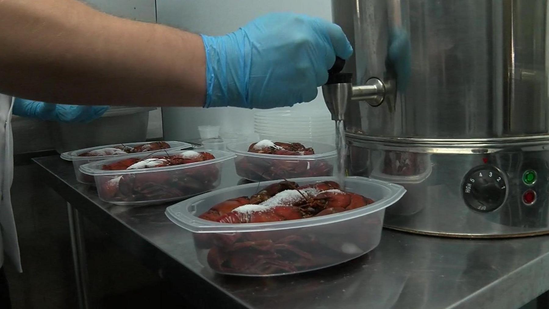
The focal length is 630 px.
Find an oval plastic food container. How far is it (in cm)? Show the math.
Location: (286, 234)
Endpoints: (194, 239), (381, 223)
Apparent size = √((381 - 194)² + (239 - 223)²) = 188 px
Actual size ≈ 16.7 cm
Distance = focal length × actual size / apparent size = 630 × 16.7 / 188 = 56.0 cm
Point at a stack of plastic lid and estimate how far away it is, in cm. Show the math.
Location: (295, 125)
Endpoints: (253, 123), (335, 127)
Apparent size = √((335 - 253)² + (127 - 123)²) = 82 px
Actual size ≈ 13.8 cm
Distance = focal length × actual size / apparent size = 630 × 13.8 / 82 = 106.0 cm
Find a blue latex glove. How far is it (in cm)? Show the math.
Location: (272, 61)
Endpoints: (206, 80), (347, 39)
Apparent size = √((347 - 206)² + (80 - 39)²) = 147 px
Actual size ≈ 14.6 cm
Distance = focal length × actual size / apparent size = 630 × 14.6 / 147 = 62.6 cm
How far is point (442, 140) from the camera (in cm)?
62.1
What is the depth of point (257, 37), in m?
0.63
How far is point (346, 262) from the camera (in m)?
0.59
